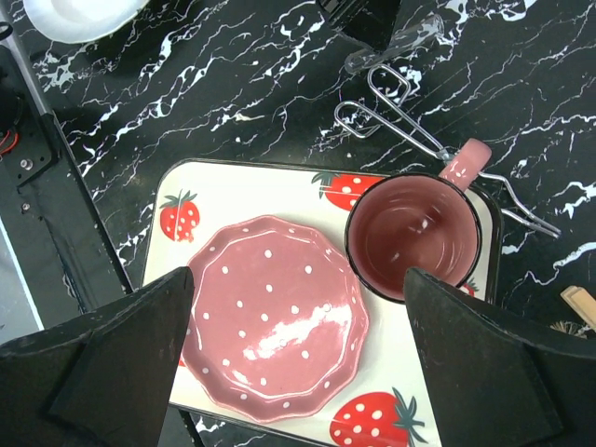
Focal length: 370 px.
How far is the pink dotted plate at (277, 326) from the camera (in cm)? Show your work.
True size ≈ 19.2 cm
Opposite edges: (268, 422), (284, 220)
Apparent size = sqrt((284 - 268)^2 + (422 - 220)^2) = 203 px
Depth = focal length * true size / apparent size = 370 * 19.2 / 203 = 35.0 cm
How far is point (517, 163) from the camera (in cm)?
33.9
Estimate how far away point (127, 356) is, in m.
0.093
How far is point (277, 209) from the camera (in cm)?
38.5
